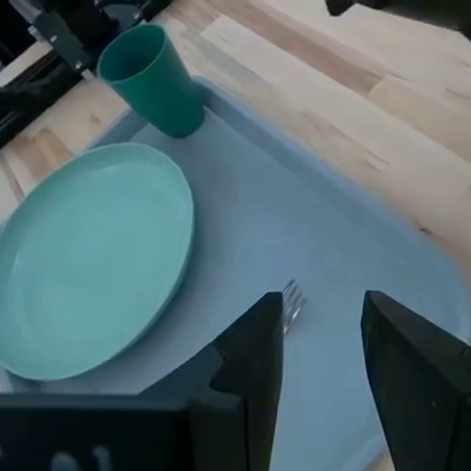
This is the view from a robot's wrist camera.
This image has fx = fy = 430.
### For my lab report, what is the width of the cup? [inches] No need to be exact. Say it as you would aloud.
three inches

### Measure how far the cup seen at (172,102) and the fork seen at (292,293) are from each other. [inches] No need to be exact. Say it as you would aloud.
nine inches

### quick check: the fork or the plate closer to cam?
the fork

